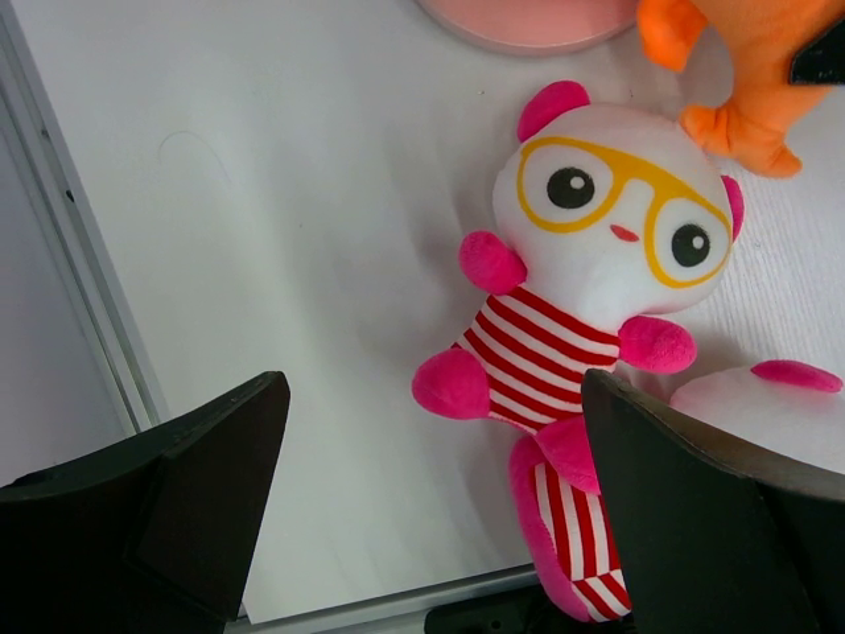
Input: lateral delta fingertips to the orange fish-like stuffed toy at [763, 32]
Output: 13.5 centimetres right.
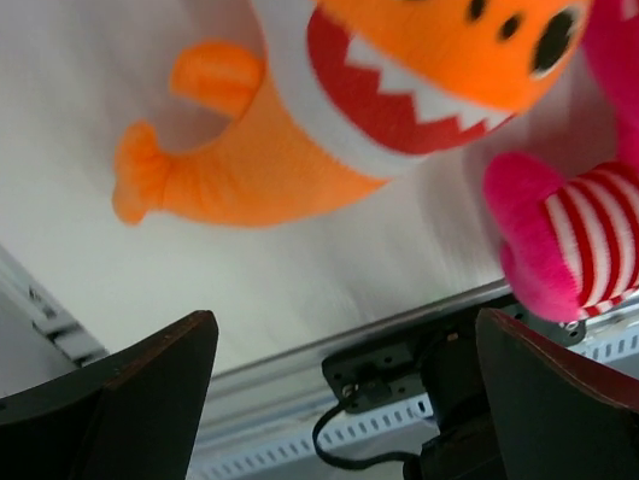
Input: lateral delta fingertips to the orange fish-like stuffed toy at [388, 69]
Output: 1.2 centimetres right.
